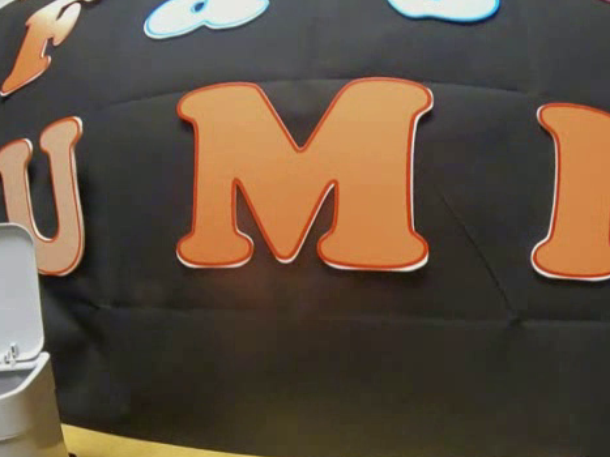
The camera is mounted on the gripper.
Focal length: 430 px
The depth of the spot at [473, 417] is twenty-one inches.
The spot at [191, 82] lies at a distance from the spot at [112, 149] of about seven inches.
Of the spot at [112, 149] and the spot at [431, 270], the one in front from the camera's view is the spot at [431, 270].
The distance from the camera to the spot at [321, 28] is twenty-three inches.
From the look of it, the spot at [405, 105] is twenty-one inches from the camera.
